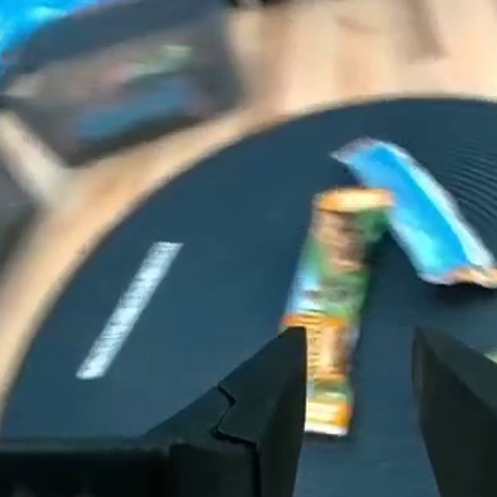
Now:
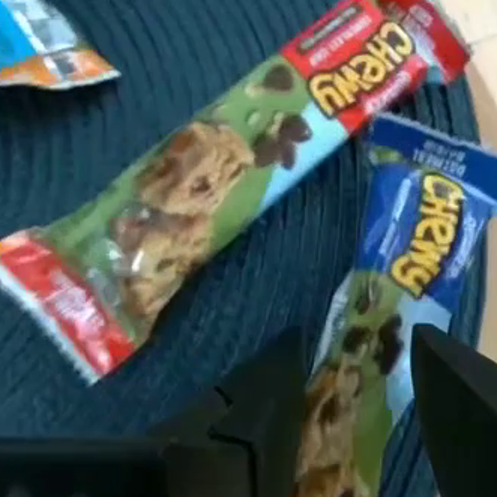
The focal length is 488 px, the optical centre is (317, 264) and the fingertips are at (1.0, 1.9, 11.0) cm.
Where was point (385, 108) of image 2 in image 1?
out of view
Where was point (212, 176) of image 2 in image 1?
out of view
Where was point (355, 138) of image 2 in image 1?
out of view
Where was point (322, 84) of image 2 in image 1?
out of view
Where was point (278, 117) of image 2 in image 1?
out of view
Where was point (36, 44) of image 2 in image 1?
[475, 260]
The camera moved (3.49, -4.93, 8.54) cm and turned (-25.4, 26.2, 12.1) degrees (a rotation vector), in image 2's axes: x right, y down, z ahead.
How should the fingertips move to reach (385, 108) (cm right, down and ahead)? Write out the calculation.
Match in image 1: out of view, so can't triangulate
Depth: about 13.6 cm
Right of the camera = (x - centre x) * depth / focal length = (385 - 317) * 13.6 / 488 = 1.9 cm
Down from the camera = (y - centre y) * depth / focal length = (108 - 264) * 13.6 / 488 = -4.3 cm
From the fingertips = (right, down, depth) - fingertips = (1.9, -4.3, 13.6) - (1.0, 1.9, 11.0) = (0.9, -6.2, 2.6) cm
Would the fingertips close on that exact spot? no
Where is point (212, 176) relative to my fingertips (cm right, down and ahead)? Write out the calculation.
Match in image 1: out of view, so can't triangulate
Depth: about 12.5 cm
Right of the camera = (x - centre x) * depth / focal length = (212 - 317) * 12.5 / 488 = -2.7 cm
Down from the camera = (y - centre y) * depth / focal length = (176 - 264) * 12.5 / 488 = -2.3 cm
From the fingertips = (right, down, depth) - fingertips = (-2.7, -2.3, 12.5) - (1.0, 1.9, 11.0) = (-3.7, -4.2, 1.5) cm
Would the fingertips close on that exact spot? no
